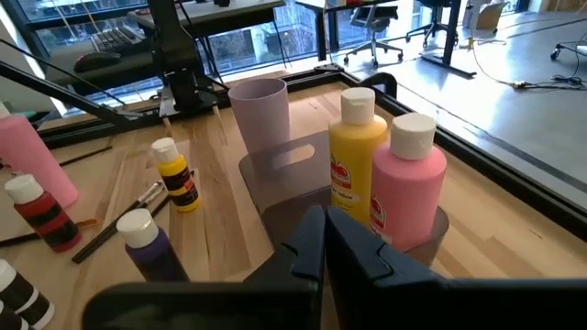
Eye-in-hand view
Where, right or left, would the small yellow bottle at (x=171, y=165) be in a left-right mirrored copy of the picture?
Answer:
right
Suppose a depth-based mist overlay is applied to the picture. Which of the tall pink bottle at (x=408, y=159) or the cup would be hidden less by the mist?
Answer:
the tall pink bottle
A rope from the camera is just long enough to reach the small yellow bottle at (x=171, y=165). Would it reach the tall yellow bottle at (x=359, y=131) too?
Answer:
yes
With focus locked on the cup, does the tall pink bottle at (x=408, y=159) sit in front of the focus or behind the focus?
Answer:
in front of the focus
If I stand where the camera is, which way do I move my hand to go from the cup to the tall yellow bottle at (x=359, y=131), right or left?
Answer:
right
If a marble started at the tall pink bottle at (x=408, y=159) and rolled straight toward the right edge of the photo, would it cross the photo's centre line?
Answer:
no
